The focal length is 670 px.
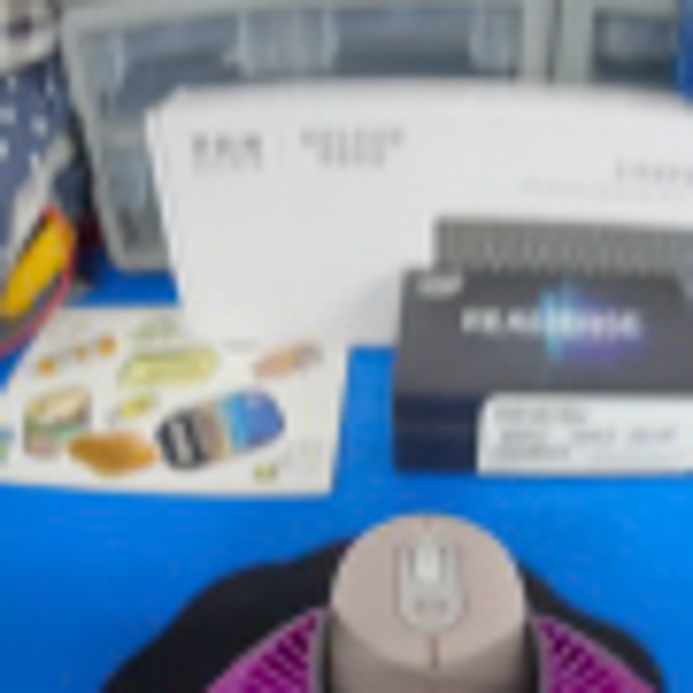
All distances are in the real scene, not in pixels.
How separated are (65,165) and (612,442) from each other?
372mm

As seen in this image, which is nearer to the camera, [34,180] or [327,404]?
[327,404]

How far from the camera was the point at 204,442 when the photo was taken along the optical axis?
33.4 cm

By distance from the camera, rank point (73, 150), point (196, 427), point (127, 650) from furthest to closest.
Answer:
point (73, 150) > point (196, 427) > point (127, 650)

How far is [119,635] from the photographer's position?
0.818 feet

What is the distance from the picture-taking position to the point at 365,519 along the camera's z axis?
29.0 cm

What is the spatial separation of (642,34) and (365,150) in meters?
0.166

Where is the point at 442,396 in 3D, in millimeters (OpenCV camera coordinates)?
(39, 21, 276)

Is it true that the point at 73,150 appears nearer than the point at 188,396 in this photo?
No

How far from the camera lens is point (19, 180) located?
373 mm

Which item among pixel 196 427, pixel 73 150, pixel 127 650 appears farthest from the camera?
pixel 73 150

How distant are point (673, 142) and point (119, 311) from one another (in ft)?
1.152

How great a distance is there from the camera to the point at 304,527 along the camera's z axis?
0.948ft

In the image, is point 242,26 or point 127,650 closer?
point 127,650

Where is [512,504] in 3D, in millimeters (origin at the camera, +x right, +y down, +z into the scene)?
(73, 70, 288)

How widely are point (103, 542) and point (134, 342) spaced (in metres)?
0.153

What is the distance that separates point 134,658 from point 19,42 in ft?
1.322

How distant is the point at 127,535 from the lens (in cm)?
29.1

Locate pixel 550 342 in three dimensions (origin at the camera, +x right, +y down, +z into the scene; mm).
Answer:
(91, -2, 292)

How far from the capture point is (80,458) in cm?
33.3

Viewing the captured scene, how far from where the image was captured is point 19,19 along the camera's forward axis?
1.298 ft

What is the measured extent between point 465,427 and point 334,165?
0.462ft

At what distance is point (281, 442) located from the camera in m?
0.331
